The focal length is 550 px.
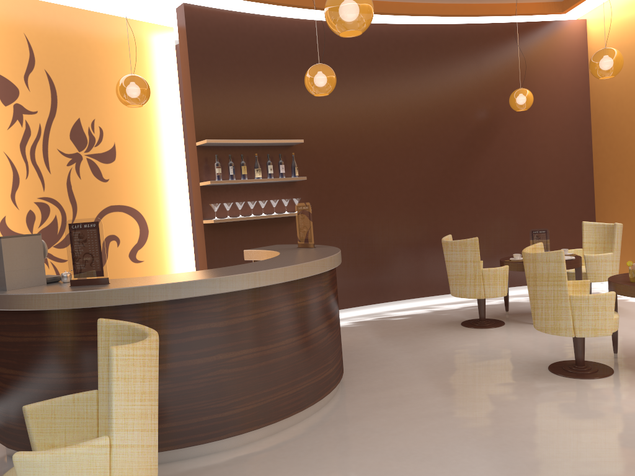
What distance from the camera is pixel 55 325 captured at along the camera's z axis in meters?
3.25

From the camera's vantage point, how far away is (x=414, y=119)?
24.4 feet

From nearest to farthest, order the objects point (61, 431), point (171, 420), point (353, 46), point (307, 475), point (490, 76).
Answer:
point (61, 431)
point (307, 475)
point (171, 420)
point (353, 46)
point (490, 76)

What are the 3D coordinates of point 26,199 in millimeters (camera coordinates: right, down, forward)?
(-2926, -390, 5539)

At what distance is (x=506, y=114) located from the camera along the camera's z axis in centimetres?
770

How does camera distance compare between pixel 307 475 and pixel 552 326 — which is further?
pixel 552 326

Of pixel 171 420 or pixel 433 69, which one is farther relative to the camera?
pixel 433 69

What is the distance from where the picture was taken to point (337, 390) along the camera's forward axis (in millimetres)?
4356

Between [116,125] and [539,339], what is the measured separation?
5074 mm

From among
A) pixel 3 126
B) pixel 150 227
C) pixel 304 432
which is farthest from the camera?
pixel 150 227

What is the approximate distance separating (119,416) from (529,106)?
21.4ft

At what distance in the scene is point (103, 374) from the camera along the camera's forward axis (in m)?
2.65

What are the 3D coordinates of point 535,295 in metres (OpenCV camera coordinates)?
(1.72, 0.46, 4.33)

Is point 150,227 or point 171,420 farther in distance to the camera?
point 150,227

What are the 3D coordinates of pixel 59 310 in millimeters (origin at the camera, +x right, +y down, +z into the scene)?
(-1518, 429, 3240)

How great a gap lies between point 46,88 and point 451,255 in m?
4.62

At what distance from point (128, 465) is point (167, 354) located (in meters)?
1.15

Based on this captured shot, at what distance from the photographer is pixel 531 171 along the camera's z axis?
779cm

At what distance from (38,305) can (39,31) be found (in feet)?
12.2

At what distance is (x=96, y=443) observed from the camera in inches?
80.6

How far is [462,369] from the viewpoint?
4679 mm

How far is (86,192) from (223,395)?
3542mm

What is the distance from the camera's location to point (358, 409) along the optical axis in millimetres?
3954
